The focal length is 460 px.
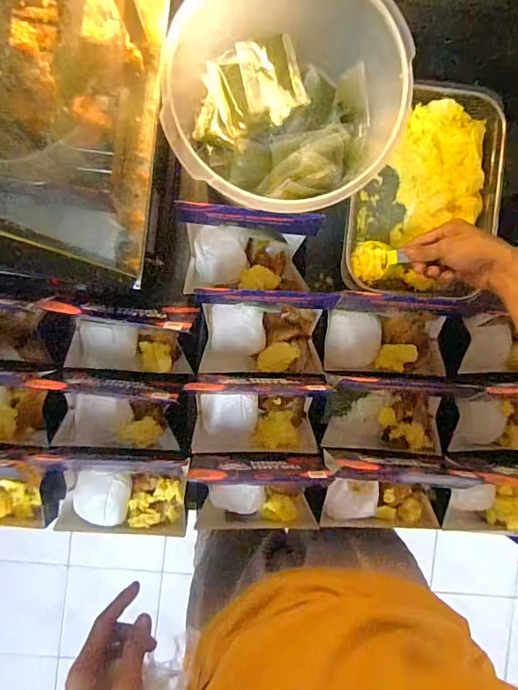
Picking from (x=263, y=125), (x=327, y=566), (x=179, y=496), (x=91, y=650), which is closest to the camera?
(x=91, y=650)

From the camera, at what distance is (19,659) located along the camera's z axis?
65.25 inches

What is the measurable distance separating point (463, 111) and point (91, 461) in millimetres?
728

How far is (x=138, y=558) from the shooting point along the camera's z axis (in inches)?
63.47

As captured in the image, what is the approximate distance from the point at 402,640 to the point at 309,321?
399 mm

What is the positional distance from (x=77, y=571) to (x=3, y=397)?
1.175m

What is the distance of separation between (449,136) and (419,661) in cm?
62.7

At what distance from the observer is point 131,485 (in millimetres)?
654

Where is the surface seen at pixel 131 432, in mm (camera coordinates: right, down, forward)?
(-180, 123, 649)

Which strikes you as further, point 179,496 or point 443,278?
point 179,496

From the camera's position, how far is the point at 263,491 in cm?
66.9

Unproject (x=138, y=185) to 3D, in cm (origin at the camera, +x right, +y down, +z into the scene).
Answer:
(-14.4, -19.2, 54.0)

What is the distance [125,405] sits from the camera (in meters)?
0.646

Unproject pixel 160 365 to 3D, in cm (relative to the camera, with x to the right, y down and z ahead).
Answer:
(-13.6, 2.7, 63.0)

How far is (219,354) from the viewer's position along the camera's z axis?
64.9 cm

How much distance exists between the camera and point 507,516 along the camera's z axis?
2.194 feet

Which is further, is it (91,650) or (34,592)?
(34,592)

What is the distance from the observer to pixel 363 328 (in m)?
0.657

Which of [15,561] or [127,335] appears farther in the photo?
[15,561]

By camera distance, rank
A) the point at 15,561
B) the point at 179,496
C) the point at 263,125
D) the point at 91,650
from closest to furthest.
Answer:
the point at 91,650, the point at 263,125, the point at 179,496, the point at 15,561

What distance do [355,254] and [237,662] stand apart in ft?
1.610

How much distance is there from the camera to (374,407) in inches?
25.50

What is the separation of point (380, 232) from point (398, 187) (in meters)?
0.077
